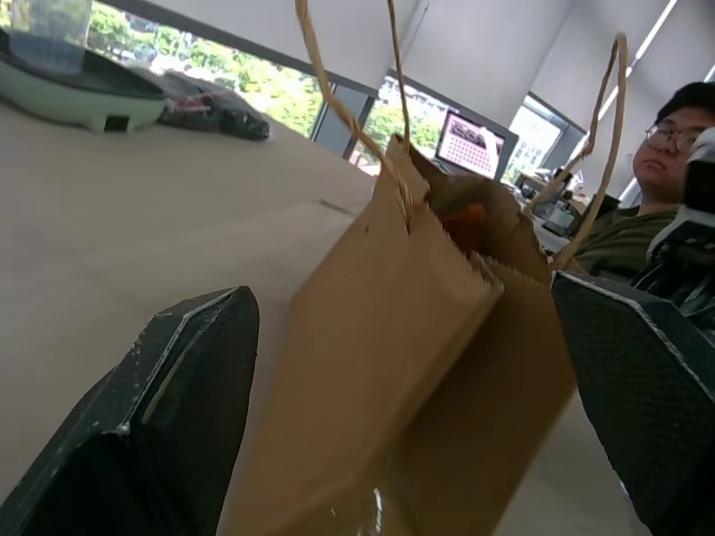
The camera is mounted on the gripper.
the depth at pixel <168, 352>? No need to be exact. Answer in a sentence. In camera coordinates, pixel <168, 352> has a depth of 7 cm.
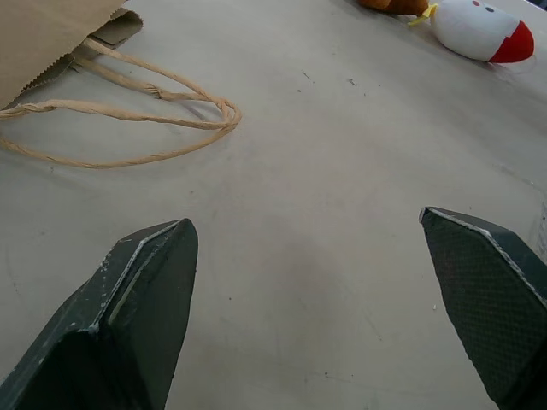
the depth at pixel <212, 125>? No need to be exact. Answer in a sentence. In camera coordinates, pixel <212, 125> has a depth of 17 cm.
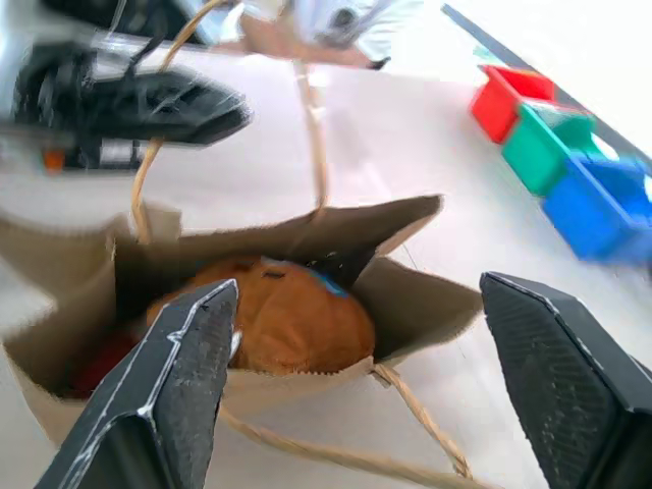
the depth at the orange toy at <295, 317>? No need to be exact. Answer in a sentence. In camera coordinates, the orange toy at <295, 317> has a depth of 23 cm.
